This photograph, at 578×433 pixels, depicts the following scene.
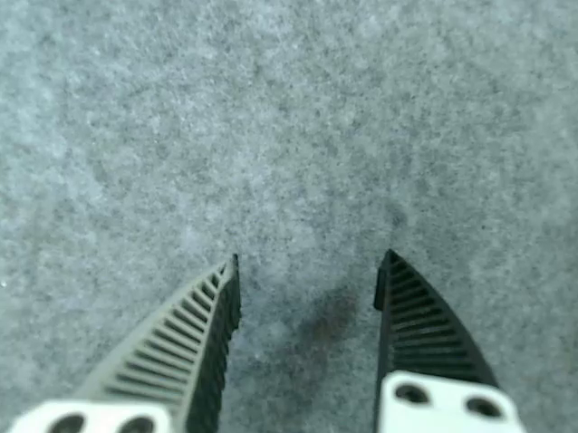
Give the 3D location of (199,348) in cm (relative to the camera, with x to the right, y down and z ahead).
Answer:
(-1.9, 2.8, 8.8)

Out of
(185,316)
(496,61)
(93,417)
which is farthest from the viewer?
(496,61)

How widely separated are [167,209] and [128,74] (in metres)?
0.035

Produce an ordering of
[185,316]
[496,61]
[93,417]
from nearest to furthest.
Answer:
[93,417] → [185,316] → [496,61]

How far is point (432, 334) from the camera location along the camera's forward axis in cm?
9.1

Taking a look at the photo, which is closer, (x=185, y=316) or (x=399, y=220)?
(x=185, y=316)

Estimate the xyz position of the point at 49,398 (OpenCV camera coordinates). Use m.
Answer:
(-0.065, 0.049, 0.110)

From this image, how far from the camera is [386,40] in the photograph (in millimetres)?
115

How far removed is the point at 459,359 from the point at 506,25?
9.8 cm

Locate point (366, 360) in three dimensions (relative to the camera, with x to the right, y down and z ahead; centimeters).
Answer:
(2.4, 4.5, 12.8)

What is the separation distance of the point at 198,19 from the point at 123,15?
18 millimetres

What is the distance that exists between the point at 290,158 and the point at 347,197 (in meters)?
0.020

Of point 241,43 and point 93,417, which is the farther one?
point 241,43

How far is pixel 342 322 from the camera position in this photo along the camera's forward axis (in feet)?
0.407

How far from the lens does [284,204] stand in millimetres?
116

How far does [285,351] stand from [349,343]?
0.020m

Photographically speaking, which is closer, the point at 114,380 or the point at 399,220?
the point at 114,380

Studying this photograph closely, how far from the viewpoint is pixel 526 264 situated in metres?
0.134

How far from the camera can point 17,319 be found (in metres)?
0.106

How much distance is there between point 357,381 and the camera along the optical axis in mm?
128

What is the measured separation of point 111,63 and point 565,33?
0.433 ft

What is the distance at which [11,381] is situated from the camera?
0.108 meters

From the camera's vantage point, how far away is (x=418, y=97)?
0.391 ft
